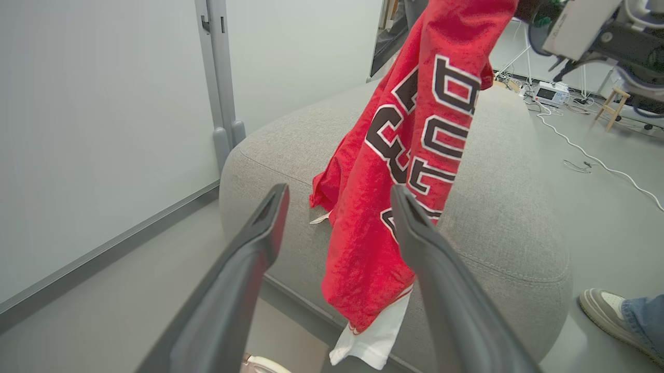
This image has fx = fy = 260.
At what distance from the camera does the surface at (148, 135) appear, in millimetres? Tell me briefly.
526 mm, roughly.
From this vantage point, how far off is the surface at (362, 32), in millimetres? Tell me briefly.
Roughly 1155 mm.
How much distance separates the camera from the surface at (263, 39), in millimetres? Tell me briefly.
Roughly 696 mm.
Ranking the surface at (237, 271) and the surface at (591, 155) by distance from the camera, which comes out farther? Tell me briefly.
The surface at (591, 155), I'd say.
The surface at (95, 35) and the surface at (157, 107): which one is nearer to the camera? Answer in a sentence.
The closer one is the surface at (95, 35).
